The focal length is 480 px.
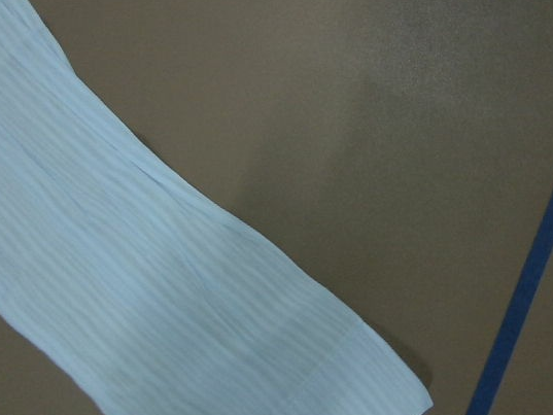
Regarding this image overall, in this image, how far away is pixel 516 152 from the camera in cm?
24.7

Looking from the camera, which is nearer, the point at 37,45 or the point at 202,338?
the point at 202,338

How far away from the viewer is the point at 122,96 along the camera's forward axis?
0.267m

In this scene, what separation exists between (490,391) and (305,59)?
0.649 ft

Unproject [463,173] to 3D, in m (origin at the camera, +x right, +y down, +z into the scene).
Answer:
(0.099, -0.018, 0.248)

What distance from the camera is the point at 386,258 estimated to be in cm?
24.7

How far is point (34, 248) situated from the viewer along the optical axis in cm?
26.1

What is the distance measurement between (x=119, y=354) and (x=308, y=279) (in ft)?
0.348

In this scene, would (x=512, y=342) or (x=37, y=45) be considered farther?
(x=37, y=45)

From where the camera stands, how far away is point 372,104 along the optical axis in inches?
10.06

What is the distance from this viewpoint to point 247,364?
0.246 metres

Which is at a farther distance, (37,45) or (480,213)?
(37,45)

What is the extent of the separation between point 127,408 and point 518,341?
202mm

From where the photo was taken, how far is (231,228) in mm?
254

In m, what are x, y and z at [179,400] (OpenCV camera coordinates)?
(-0.049, 0.098, 0.246)

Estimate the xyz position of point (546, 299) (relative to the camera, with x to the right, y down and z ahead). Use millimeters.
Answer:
(137, 46, 239)

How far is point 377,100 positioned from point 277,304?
121 millimetres

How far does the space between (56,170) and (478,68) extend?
23.7 centimetres

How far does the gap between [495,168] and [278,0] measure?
5.90 inches

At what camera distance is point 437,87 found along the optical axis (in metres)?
0.254

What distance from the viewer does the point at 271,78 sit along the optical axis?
26.1 cm
